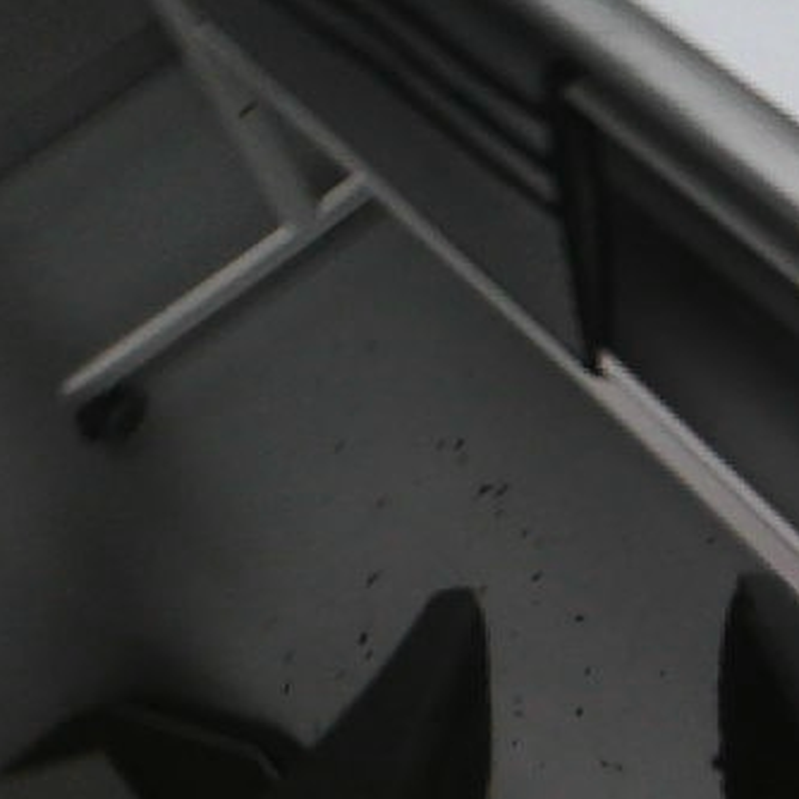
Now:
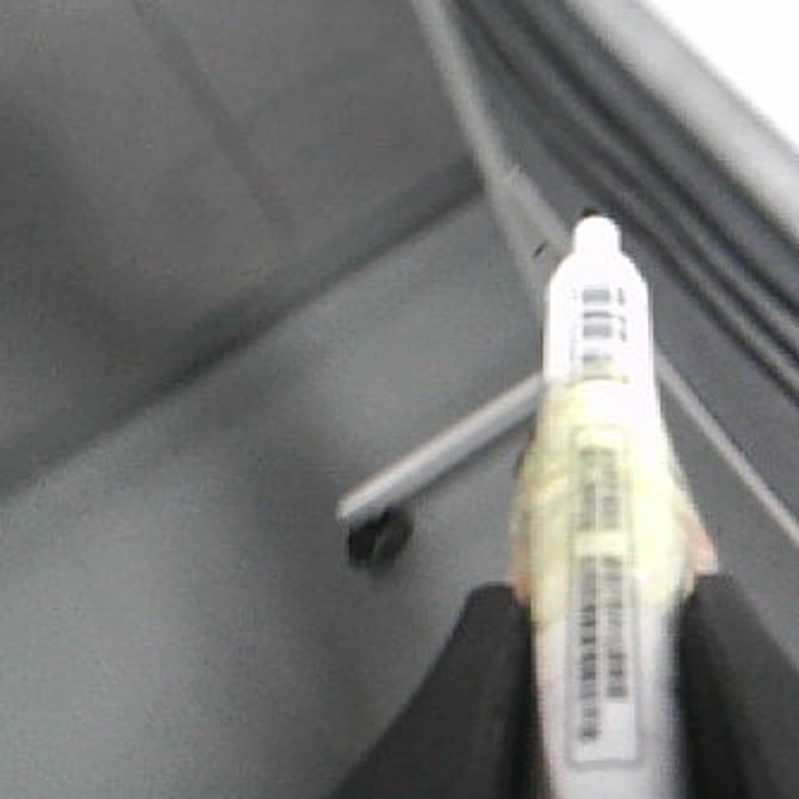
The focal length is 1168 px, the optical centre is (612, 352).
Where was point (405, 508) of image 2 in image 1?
[136, 382]
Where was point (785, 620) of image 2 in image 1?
[544, 446]
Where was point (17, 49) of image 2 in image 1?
out of view
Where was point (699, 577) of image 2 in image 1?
moved
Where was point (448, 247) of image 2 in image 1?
[143, 114]
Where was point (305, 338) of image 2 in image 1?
out of view
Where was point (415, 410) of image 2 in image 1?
[132, 290]
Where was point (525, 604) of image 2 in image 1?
on the gripper
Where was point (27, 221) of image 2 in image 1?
out of view
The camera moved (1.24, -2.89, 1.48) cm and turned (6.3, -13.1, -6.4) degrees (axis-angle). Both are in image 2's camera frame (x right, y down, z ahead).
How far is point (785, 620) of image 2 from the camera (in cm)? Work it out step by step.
In image 1: (544, 446)
Lens distortion: small
Without the rotation = (544, 446) rotated by (-6.3, 13.1, 6.4) degrees = (796, 586)
Shift in y = 586 - 620 = -34 px
Pixels from centre = 586 - 352 = 234 px
Depth = (focal length · move down - pixels from centre · move ahead) / shift = (1168 · (-2.89) - 234 · 1.48) / (-34) = (-3375.52 - 346.32) / (-34) = -3721.84 / (-34) = 109.5 cm
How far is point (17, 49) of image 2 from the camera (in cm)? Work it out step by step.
In image 1: out of view, so can't triangulate
Depth ≈ 98.4 cm
